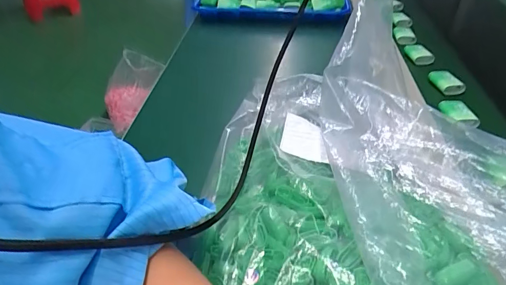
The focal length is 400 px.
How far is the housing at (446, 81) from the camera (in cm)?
61.2
